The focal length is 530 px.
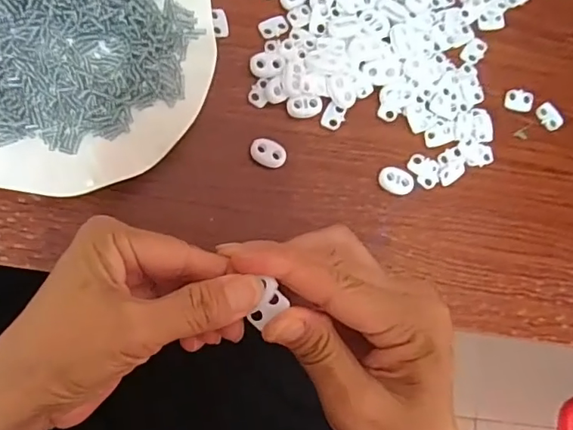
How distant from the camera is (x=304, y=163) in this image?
1.149ft

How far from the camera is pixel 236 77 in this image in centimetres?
34.9

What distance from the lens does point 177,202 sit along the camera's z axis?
12.75 inches

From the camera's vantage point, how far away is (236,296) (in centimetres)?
22.3

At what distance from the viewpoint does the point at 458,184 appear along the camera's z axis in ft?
1.247

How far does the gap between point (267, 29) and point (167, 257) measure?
0.194 m

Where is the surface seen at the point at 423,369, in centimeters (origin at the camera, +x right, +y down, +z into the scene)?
(5.4, 6.4, 23.1)

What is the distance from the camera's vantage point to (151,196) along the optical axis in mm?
319

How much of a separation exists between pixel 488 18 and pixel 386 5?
0.247 ft

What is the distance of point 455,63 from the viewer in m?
0.395

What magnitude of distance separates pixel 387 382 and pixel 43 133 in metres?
0.227

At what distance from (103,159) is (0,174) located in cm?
5.8

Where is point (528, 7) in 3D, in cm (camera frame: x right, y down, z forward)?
(15.9, -14.0, 42.1)

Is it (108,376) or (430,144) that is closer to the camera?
(108,376)

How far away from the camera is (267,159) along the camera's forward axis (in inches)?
13.43

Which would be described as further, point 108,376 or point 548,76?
point 548,76

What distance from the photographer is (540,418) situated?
38.40 inches

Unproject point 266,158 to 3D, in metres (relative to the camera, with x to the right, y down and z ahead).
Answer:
(-0.015, -0.035, 0.341)

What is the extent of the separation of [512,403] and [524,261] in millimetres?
678

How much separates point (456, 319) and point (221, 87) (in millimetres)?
214

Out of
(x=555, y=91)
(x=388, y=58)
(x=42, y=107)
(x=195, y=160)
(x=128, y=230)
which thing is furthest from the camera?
(x=555, y=91)

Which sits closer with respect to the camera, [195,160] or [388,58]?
[195,160]

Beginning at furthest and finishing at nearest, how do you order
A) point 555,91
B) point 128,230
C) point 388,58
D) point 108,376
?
point 555,91 → point 388,58 → point 128,230 → point 108,376
